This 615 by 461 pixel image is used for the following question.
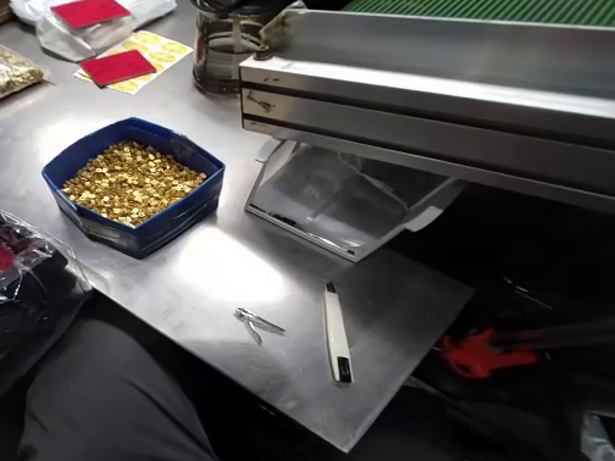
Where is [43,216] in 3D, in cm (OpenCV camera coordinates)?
(-31.2, -2.9, 39.8)

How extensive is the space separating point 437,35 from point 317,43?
0.091 meters

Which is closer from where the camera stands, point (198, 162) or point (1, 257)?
point (1, 257)

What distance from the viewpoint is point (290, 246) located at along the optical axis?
48.4 centimetres

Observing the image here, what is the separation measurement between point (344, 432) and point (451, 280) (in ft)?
0.888

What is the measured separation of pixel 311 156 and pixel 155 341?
0.374 meters

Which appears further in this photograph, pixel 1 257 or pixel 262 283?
pixel 262 283

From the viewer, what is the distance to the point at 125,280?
400mm

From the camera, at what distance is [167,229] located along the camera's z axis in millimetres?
397

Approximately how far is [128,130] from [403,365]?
0.459 m

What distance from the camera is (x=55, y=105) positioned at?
1.694 ft

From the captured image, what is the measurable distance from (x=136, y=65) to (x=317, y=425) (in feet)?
2.276

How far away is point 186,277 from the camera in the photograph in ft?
1.428

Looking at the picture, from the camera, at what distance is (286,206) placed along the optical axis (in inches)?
19.29

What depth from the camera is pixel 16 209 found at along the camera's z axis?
0.385 metres

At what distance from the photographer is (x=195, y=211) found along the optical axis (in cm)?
42.4

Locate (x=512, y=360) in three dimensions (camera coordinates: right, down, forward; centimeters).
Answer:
(24.8, 22.1, 55.4)

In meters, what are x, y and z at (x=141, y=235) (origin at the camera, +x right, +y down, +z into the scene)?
(-0.167, 0.003, 0.366)

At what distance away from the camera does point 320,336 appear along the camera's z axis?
41.9 centimetres

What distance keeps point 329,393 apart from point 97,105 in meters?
0.591
